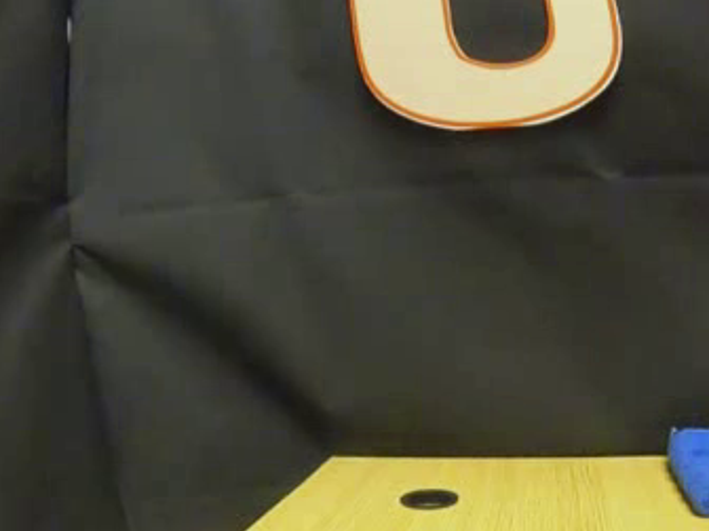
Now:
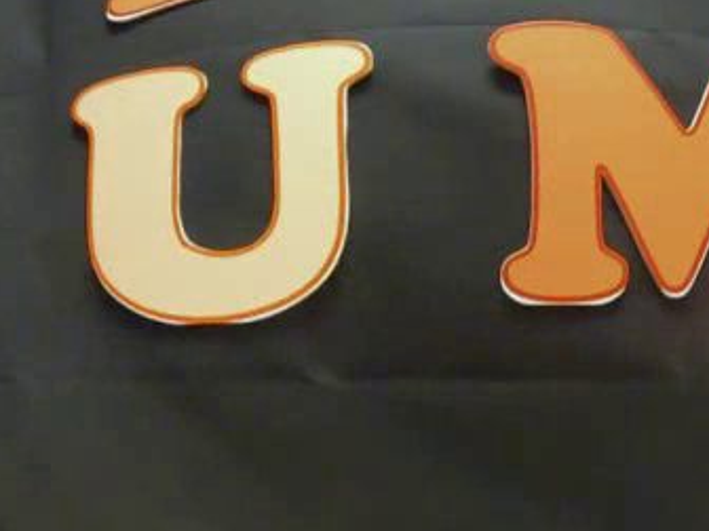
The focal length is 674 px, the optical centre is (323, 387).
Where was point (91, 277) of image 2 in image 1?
[365, 95]
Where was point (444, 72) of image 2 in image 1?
out of view
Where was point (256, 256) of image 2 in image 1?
[538, 66]
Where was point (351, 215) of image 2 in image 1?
[623, 33]
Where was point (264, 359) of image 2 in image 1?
[549, 159]
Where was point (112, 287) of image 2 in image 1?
[390, 102]
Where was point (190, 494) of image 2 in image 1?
[486, 299]
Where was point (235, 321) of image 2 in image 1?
[522, 124]
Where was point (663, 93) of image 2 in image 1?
out of view
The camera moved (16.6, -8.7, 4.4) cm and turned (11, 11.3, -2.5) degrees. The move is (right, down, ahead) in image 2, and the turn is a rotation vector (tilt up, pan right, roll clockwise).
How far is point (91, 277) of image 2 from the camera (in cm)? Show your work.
In image 1: (365, 95)
Lens distortion: too large to triangulate
Depth by eye ≈ 66.3 cm
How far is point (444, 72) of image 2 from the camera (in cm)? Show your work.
In image 1: out of view, so can't triangulate
Depth by eye ≈ 57.9 cm
